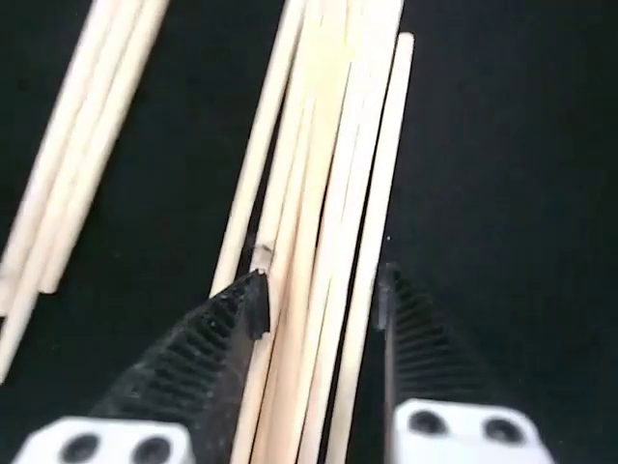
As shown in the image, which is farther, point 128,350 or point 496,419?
point 128,350

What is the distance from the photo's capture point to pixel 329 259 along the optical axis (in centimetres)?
13.3

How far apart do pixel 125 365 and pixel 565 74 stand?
0.534 ft

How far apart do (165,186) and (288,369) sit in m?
0.067

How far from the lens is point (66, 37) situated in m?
0.131

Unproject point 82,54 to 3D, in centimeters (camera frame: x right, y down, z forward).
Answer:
(-6.5, -5.1, 13.1)

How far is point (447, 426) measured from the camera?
0.246ft

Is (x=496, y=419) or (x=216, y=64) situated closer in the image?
(x=496, y=419)

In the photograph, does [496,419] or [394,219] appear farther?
[394,219]

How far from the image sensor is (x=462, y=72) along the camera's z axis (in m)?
0.136

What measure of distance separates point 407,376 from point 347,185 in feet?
0.206

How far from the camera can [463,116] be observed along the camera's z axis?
0.447ft

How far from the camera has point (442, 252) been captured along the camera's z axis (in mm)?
137

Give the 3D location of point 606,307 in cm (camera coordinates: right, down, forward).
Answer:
(9.7, 2.6, 14.0)

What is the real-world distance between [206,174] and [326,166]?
0.121 ft

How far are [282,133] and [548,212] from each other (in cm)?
8.7

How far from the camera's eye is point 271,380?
0.132 meters

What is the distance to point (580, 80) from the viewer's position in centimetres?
13.7

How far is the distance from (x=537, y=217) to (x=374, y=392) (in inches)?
2.94

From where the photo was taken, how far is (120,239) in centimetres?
13.3

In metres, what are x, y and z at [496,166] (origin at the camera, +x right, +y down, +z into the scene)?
(0.060, -0.018, 0.137)
